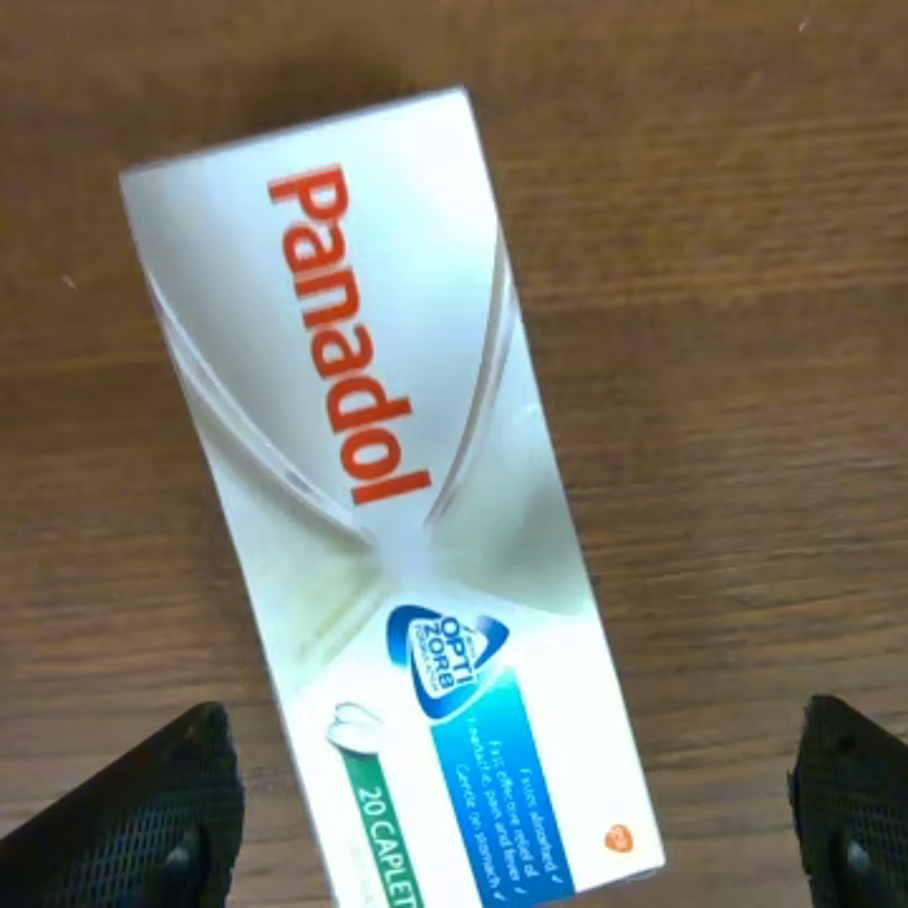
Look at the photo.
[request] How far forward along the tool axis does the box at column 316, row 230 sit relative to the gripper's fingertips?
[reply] 48 mm
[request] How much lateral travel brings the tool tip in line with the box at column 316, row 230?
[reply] Left 29 mm
